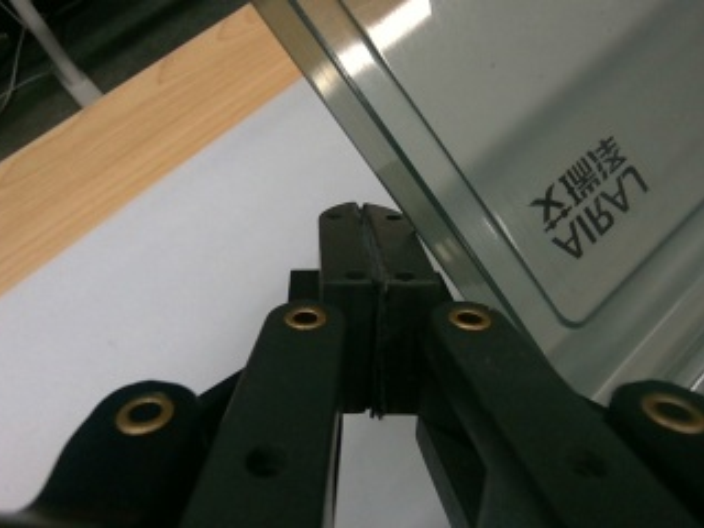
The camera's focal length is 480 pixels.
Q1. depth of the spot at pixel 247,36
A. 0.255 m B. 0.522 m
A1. A.

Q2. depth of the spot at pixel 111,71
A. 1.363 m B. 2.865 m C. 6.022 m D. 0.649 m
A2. A.

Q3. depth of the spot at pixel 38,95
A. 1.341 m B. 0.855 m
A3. A.

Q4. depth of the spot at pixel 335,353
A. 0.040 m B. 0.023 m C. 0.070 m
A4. C.

